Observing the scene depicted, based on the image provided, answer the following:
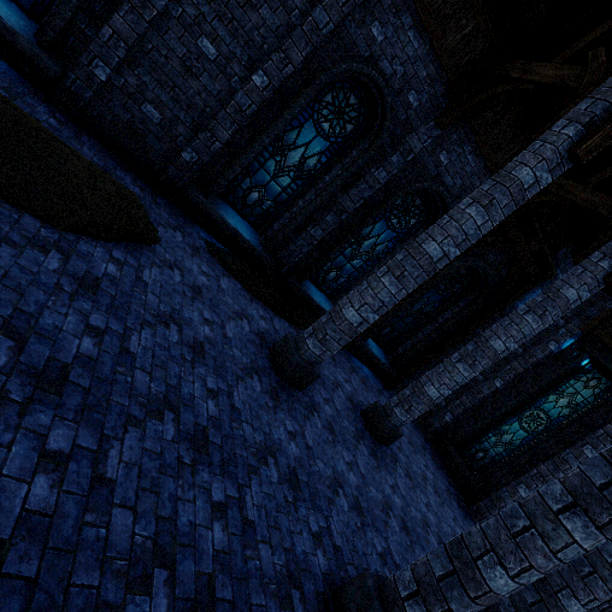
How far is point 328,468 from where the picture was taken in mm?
5731

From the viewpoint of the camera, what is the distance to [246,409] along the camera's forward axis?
509 centimetres

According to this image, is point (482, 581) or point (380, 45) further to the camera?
point (380, 45)

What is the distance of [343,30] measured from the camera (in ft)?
24.2

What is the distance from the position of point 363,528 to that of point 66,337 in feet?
14.8

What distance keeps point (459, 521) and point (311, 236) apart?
794 centimetres

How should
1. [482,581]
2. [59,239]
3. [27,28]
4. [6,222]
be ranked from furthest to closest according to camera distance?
[27,28] > [59,239] > [6,222] > [482,581]

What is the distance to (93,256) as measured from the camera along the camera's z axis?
15.7ft

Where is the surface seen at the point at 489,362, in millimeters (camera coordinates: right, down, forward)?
(3827, 1180, 7803)

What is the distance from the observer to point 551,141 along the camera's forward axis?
5562 mm

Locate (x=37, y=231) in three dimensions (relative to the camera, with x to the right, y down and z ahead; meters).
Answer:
(-2.86, -0.78, 4.30)

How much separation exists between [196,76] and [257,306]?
431cm

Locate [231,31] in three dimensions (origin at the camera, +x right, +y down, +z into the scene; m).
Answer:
(-1.26, -4.70, 7.03)

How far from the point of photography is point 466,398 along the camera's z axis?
12.4m

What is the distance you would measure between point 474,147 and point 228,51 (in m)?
5.73

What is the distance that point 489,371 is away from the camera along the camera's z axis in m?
12.4

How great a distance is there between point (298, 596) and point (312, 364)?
362 cm

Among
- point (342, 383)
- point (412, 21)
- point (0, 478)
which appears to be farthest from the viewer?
point (342, 383)

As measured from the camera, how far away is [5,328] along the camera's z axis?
3159mm

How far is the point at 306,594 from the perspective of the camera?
3.61 meters

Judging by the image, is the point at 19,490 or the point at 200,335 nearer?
the point at 19,490

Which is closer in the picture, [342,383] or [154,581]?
[154,581]

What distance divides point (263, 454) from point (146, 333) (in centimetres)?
202
